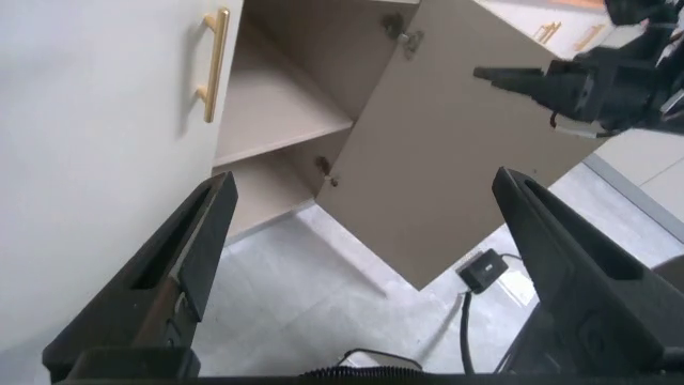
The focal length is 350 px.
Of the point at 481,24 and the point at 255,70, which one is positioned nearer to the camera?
the point at 481,24

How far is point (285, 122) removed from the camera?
724 millimetres

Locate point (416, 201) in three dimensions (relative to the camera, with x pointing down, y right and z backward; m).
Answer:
(0.014, 0.170, -0.798)

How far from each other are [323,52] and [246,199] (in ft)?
1.320

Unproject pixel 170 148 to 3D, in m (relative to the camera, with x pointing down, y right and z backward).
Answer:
(-0.063, -0.229, -0.459)

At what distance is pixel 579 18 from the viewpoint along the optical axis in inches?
49.26

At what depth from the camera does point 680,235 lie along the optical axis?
1952 mm

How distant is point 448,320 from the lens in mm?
1068

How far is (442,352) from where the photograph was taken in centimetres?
99.7

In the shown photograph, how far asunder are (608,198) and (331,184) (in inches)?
71.62

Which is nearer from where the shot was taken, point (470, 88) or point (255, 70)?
point (470, 88)

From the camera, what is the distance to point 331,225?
1128 millimetres

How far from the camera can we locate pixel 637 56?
32.9 centimetres

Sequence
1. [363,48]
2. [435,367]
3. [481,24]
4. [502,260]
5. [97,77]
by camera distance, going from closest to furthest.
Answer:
[97,77] < [481,24] < [363,48] < [435,367] < [502,260]

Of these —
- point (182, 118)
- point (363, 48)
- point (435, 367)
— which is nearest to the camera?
point (182, 118)

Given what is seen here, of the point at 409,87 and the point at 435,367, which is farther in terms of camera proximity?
the point at 435,367

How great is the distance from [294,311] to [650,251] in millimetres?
1898

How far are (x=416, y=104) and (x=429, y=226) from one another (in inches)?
11.11

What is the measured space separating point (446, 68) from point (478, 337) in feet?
2.725

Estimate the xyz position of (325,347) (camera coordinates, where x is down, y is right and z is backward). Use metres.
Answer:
(0.386, -0.043, -0.882)

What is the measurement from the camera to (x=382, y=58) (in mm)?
711

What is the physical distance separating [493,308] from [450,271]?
18.3 cm

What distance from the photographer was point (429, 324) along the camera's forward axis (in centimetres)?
103.7
